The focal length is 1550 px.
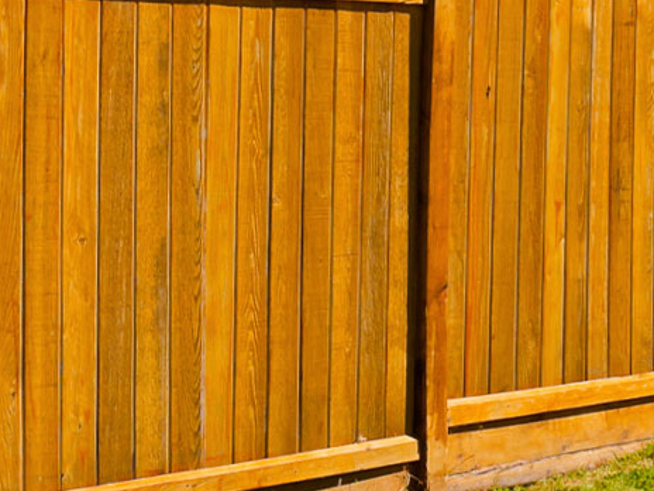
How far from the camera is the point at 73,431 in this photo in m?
5.04

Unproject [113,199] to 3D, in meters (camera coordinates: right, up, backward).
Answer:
(-0.70, 0.15, -5.10)

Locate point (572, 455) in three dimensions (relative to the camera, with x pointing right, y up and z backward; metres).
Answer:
(1.06, -0.90, -6.66)

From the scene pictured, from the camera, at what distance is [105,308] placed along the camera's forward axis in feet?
16.8

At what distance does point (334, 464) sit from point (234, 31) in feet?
5.33

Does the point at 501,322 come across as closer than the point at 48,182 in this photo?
No

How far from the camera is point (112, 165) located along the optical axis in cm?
510

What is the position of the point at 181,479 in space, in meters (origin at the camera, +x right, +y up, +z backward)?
(-0.50, -0.80, -5.29)

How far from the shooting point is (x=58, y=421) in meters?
5.01

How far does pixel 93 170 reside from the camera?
16.6 feet

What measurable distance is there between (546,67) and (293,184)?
4.72 feet

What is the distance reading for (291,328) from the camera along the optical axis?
5.59m

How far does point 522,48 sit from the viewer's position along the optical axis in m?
6.35

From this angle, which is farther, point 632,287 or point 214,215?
point 632,287

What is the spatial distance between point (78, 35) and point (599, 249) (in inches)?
106

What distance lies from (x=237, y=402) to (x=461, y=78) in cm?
162

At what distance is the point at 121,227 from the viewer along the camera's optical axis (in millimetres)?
5132

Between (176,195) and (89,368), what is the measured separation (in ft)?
2.17

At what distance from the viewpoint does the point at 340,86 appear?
5689 mm

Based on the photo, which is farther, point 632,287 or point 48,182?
point 632,287

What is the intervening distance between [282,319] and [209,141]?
708mm
